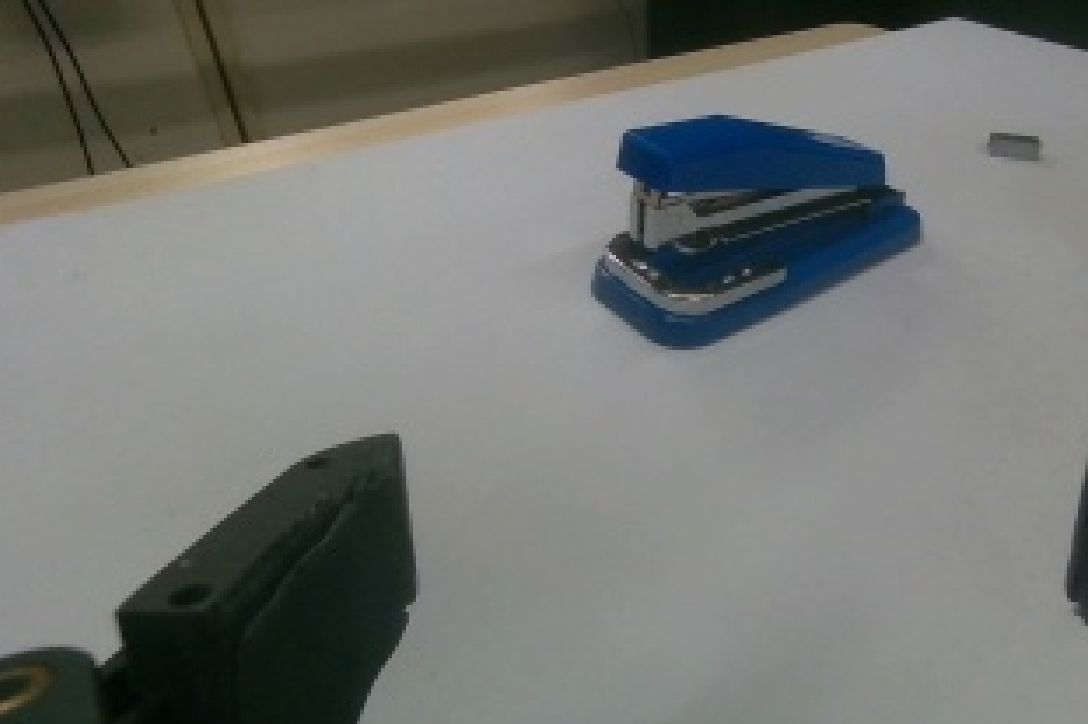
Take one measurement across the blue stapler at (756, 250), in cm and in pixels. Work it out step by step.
Real size ≈ 6.8 cm
Edge pixels: (743, 327), (779, 127)
Size in pixels = √((779 − 743)² + (327 − 127)²) = 203 px
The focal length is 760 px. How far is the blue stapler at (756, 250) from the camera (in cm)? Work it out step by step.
Depth = focal length × real size / size in pixels = 760 × 6.8 / 203 = 25.5 cm
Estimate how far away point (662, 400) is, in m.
0.226
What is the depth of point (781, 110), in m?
0.424
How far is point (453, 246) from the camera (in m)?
0.295
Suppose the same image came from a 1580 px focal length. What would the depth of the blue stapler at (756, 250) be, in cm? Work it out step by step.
Depth = focal length × real size / size in pixels = 1580 × 6.8 / 203 = 52.9 cm
